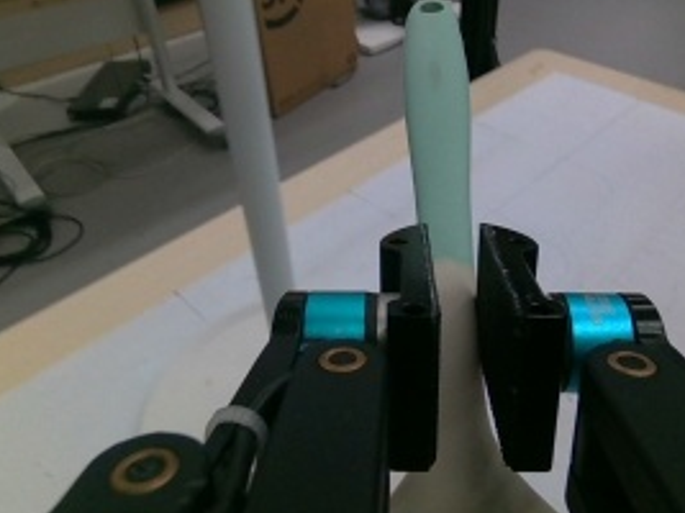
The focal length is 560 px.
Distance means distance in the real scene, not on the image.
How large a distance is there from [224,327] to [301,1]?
169.2 centimetres

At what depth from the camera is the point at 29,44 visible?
1.763 m

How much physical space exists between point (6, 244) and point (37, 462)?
1407 millimetres

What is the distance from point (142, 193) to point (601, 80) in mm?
1373

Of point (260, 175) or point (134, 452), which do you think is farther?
point (260, 175)

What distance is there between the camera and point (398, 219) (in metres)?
0.539

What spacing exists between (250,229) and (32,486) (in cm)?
22.7

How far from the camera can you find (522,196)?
55.3 cm

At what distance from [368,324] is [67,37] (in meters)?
2.056

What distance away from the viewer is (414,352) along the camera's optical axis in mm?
75

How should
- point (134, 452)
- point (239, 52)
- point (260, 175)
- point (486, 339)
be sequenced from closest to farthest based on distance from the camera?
point (134, 452) < point (486, 339) < point (239, 52) < point (260, 175)

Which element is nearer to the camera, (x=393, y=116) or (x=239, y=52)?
(x=239, y=52)

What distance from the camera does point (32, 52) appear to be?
1.777 meters

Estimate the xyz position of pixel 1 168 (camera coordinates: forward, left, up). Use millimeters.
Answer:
(1730, 992, 260)

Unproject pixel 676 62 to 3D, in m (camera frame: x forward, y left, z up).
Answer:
(2.105, -1.351, 0.786)

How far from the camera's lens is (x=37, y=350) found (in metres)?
0.467

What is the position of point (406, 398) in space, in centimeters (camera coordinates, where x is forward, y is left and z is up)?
(7.7, -0.9, -2.0)

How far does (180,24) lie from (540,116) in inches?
93.35

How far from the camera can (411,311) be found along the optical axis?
0.076 m

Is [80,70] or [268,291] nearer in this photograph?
[268,291]

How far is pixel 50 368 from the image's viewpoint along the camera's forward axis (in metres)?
0.449

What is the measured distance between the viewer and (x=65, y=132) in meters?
2.053

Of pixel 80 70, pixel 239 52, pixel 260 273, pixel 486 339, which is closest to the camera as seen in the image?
pixel 486 339
